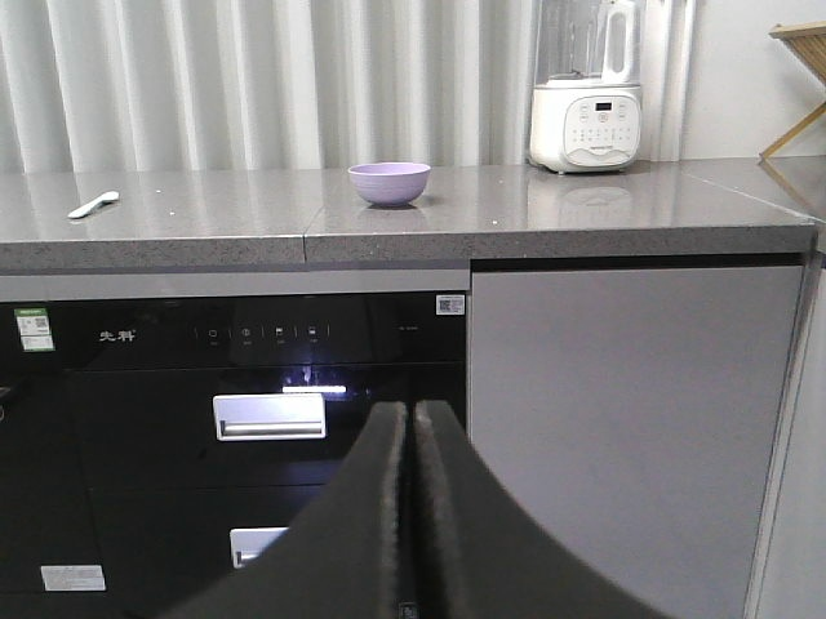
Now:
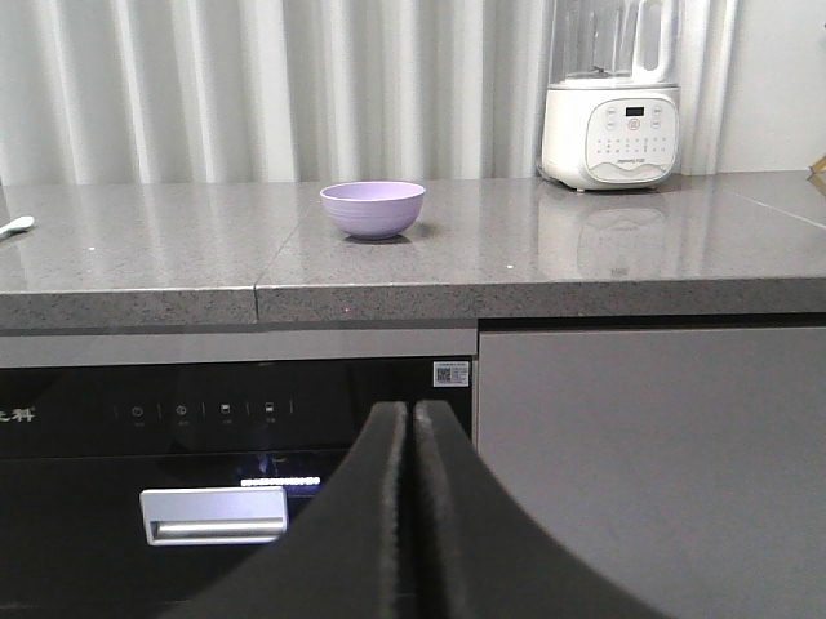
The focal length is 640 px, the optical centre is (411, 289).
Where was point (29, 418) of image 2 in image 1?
[130, 338]
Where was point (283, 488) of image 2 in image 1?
[321, 394]
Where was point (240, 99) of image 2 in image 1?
[275, 100]
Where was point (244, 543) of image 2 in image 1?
[290, 439]
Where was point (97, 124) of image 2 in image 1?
[154, 121]
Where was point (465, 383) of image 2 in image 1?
[461, 312]
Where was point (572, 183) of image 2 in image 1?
[553, 167]
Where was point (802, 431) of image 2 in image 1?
[721, 349]
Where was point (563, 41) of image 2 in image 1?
[547, 50]
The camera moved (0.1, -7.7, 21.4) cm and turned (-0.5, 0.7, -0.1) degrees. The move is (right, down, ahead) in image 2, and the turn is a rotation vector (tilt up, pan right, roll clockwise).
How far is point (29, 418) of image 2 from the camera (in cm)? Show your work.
Same point in image 1: (130, 338)
Lens distortion: small
Corrected for the turn = (130, 338) rotated by (0.5, -0.7, 0.1) degrees = (121, 332)
Parallax in x = 121 - 29 = 92 px
Pixels from centre = 121 - 411 = -290 px
Depth = (focal length * move right - pixels from centre * move ahead) / parallax = (640 * 0.1 - (-290) * 21.4) / 92 = (64 - (-6206)) / 92 = 6270 / 92 = 68.2 cm
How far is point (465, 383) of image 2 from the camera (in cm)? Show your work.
Same point in image 1: (461, 312)
Lens distortion: small
Corrected for the turn = (461, 312) rotated by (0.5, -0.7, 0.1) degrees = (453, 306)
Parallax in y = 306 - 383 = -77 px
Pixels from centre = 306 - 289 = 17 px
Depth = (focal length * move down - pixels from centre * move ahead) / parallax = (640 * (-7.7) - 17 * 21.4) / (-77) = (-4928 - 363.8) / (-77) = -5291.8 / (-77) = 68.7 cm
